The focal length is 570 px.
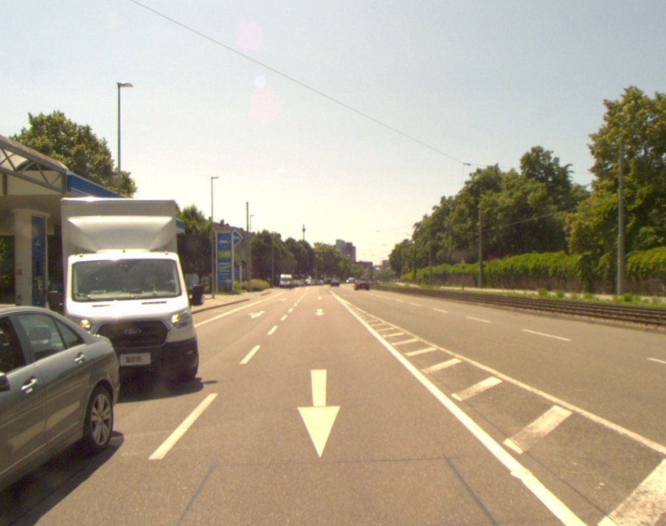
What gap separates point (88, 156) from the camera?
1863 inches

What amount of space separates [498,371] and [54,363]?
7409 millimetres

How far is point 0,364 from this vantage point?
4.31 m

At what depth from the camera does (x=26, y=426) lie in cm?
395

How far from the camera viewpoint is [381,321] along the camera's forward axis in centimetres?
2121

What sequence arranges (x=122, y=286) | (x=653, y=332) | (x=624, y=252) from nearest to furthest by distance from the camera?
1. (x=122, y=286)
2. (x=653, y=332)
3. (x=624, y=252)

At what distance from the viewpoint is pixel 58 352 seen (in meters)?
4.94

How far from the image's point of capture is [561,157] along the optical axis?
74.4 meters

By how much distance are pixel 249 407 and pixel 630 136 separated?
4236 cm

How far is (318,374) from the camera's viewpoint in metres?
9.97

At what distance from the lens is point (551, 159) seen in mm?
75567

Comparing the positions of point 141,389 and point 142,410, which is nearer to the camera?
point 142,410

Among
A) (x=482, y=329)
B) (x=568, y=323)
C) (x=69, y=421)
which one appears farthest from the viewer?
(x=568, y=323)

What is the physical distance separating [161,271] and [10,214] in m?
19.1

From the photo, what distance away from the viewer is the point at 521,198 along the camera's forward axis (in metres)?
67.8

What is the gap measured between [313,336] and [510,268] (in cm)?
4791

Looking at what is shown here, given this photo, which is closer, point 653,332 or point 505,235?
point 653,332

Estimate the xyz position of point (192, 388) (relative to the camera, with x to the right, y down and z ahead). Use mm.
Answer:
(-2285, 2034, 9041)

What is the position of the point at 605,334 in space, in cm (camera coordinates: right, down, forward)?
(757, 201, 1623)

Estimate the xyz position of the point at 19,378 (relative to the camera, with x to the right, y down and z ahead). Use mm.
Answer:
(-2854, 1042, 5019)

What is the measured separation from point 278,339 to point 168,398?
304 inches

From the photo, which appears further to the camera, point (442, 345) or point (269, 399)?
point (442, 345)

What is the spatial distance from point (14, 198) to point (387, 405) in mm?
18794
